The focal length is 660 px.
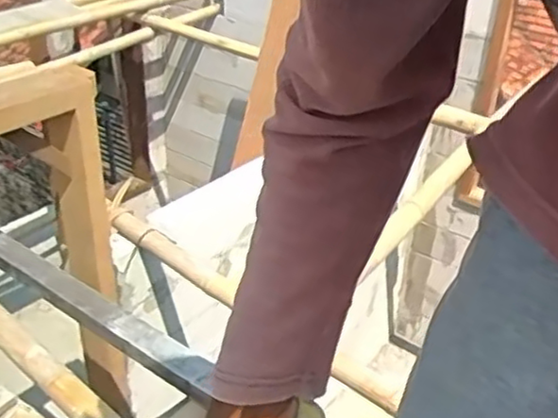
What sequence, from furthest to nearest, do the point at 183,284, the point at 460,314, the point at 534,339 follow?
the point at 183,284, the point at 460,314, the point at 534,339

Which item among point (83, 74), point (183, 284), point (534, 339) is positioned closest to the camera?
point (534, 339)

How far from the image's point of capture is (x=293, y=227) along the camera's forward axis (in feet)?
1.295

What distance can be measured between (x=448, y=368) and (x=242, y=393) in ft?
0.411

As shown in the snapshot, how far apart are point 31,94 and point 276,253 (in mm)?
1104

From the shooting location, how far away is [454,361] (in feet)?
1.259

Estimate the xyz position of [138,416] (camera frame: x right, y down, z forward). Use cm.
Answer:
(-41.7, 61.5, 194.1)

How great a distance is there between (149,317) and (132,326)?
601mm

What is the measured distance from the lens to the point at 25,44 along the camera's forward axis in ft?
8.783

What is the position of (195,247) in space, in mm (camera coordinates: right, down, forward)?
(-248, 115, 1957)

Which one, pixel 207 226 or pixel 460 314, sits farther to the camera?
pixel 207 226

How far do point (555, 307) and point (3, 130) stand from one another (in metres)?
1.199

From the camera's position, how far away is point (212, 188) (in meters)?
2.070

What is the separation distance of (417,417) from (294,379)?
3.12 inches

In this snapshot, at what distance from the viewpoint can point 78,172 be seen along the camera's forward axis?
1446mm

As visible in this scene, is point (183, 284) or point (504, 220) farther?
point (183, 284)

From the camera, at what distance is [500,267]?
36.3 cm

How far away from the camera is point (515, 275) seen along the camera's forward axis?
354 millimetres

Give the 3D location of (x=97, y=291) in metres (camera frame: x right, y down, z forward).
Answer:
(-0.455, 0.206, 1.637)

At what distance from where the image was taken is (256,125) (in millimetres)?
2591

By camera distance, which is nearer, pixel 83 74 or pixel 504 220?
pixel 504 220

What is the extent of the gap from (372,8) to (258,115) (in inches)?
89.05

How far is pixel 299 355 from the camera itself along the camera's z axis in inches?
16.26
